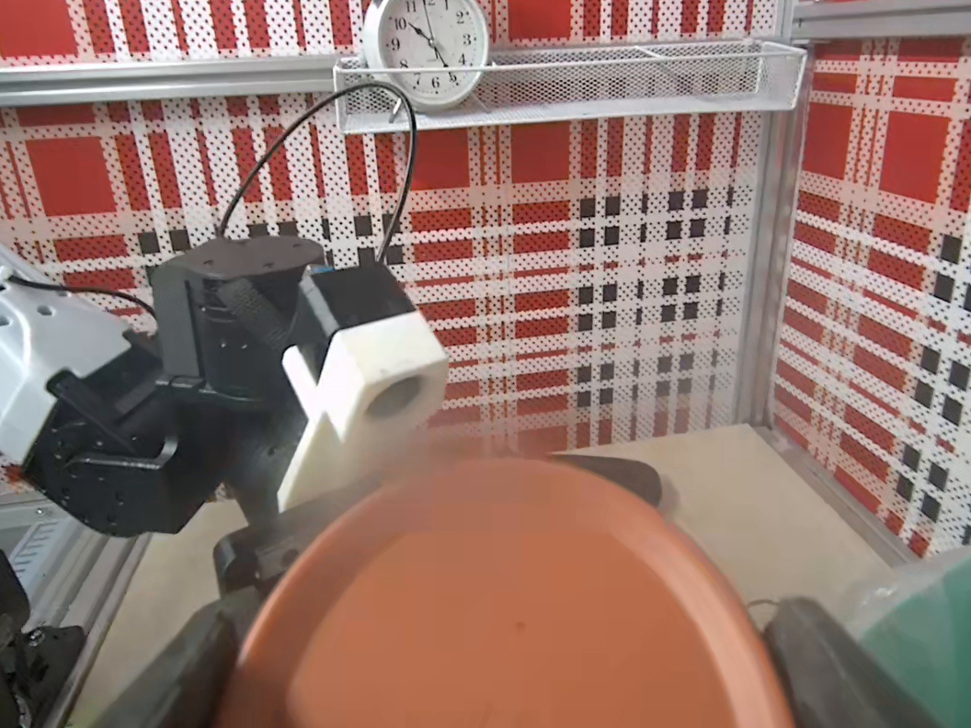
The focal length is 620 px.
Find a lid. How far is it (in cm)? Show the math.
Position in the image: (502, 693)
Edge pixels: (238, 665), (770, 665)
Span in pixels = 770 - 238 = 532 px
Real span ≈ 6.8 cm
Distance = focal length · real span / span in pixels = 620 · 6.8 / 532 = 7.9 cm
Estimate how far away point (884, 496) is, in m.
0.66
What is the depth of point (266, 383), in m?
0.26
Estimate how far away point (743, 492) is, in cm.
68.1
